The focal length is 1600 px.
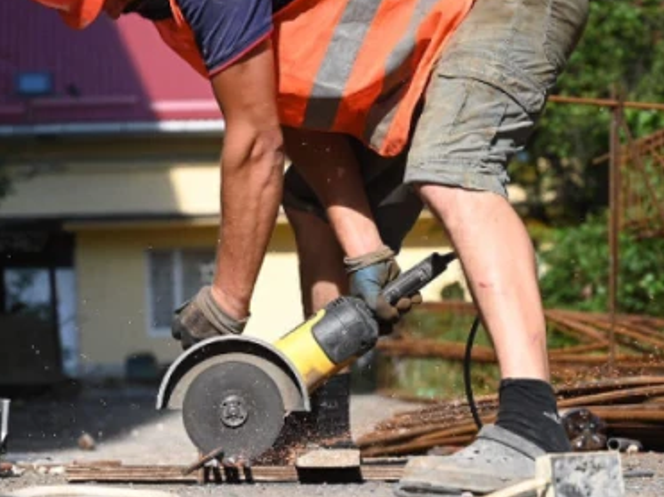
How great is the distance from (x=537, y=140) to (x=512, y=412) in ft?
58.3

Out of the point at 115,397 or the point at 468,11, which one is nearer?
the point at 468,11

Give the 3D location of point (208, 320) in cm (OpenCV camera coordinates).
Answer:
(-34, 20, 439)

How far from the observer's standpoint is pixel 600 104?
27.2ft

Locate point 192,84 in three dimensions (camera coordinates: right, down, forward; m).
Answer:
(-2.15, -2.52, 24.46)

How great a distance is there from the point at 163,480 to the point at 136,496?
0.84 m

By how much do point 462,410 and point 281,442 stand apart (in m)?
1.49

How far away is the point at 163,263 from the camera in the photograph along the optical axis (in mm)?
24784

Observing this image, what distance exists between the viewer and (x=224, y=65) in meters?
3.94

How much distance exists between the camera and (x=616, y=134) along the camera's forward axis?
8762 millimetres

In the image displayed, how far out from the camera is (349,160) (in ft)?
15.6

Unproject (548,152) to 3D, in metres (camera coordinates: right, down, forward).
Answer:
(2.94, -1.30, 21.77)

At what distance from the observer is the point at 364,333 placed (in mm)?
4383

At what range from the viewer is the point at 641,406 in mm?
5290

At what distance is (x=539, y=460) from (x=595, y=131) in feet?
54.8

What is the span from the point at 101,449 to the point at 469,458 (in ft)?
15.9

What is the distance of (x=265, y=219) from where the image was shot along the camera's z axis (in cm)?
414

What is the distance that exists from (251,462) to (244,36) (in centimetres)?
121

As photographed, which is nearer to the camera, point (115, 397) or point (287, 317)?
point (115, 397)

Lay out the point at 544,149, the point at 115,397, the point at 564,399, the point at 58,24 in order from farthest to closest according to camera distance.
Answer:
the point at 58,24
the point at 544,149
the point at 115,397
the point at 564,399

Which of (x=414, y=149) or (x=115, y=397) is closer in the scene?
(x=414, y=149)

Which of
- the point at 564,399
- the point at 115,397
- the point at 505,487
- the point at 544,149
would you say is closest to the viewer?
the point at 505,487

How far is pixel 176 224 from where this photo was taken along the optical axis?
77.9 feet
